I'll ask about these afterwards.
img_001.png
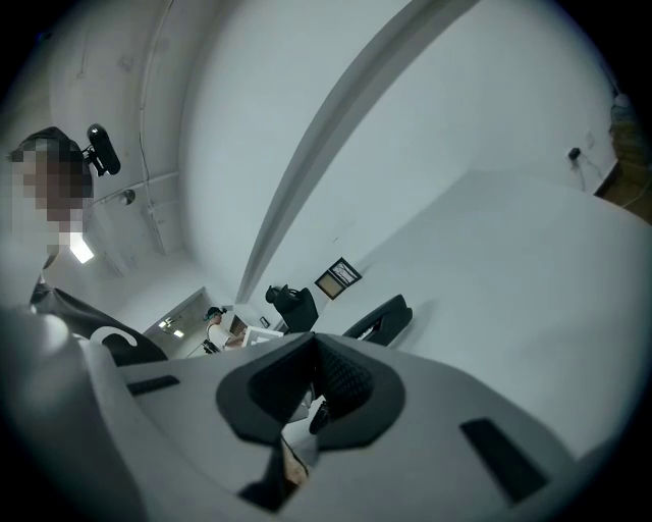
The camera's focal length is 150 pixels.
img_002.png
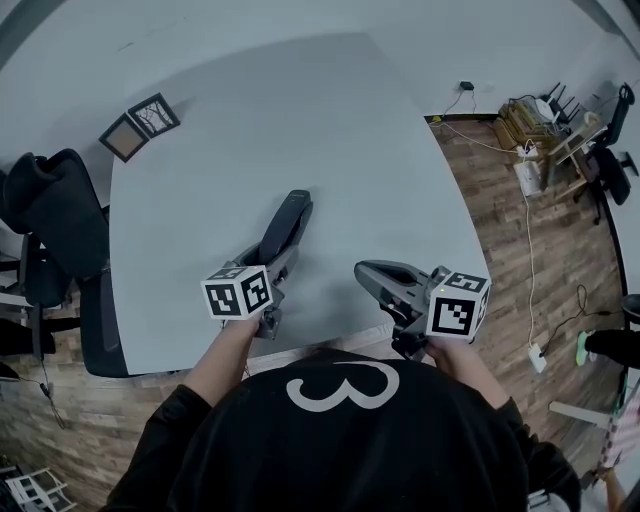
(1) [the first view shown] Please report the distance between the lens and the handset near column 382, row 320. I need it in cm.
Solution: 24.1 cm
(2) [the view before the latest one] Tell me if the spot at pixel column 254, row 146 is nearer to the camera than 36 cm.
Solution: nope
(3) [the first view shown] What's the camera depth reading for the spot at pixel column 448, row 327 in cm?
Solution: 20.4 cm
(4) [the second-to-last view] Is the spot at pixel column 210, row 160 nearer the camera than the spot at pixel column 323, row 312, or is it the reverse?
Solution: the spot at pixel column 323, row 312
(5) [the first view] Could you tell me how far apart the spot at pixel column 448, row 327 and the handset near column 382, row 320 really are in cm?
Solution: 11.6 cm
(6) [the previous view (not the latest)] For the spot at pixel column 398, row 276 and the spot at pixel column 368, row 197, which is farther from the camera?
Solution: the spot at pixel column 368, row 197
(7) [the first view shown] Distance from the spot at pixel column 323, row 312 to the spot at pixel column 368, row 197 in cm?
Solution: 69.4 cm
